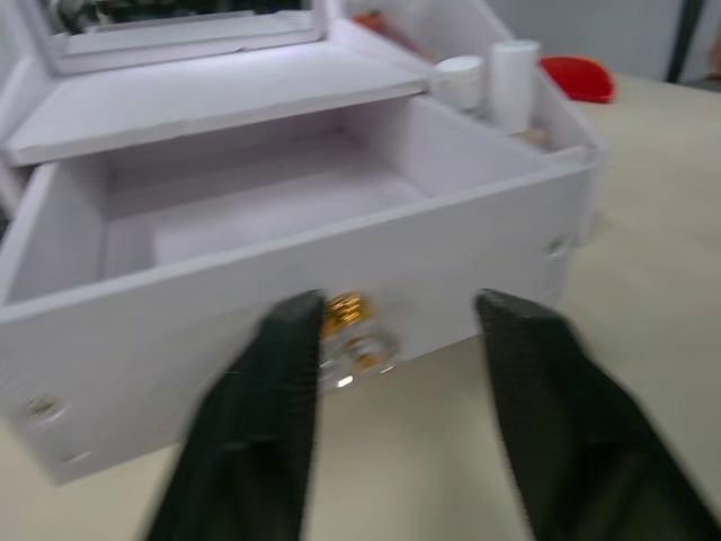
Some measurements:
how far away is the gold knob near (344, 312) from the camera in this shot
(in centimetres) 9.8 cm
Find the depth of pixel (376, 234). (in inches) 4.0 in
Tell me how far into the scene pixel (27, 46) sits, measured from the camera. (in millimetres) 225 mm
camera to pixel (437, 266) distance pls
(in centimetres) 11.1 cm
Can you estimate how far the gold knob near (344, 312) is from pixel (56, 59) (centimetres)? 24.7 cm
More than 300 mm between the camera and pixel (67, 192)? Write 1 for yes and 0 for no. 0
